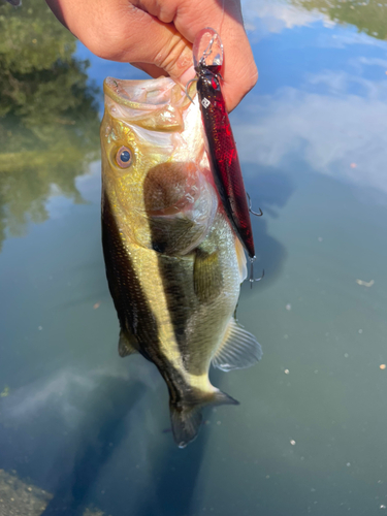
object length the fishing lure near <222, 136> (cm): 12
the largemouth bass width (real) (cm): 7
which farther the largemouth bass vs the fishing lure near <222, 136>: largemouth bass
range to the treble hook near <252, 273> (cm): 25
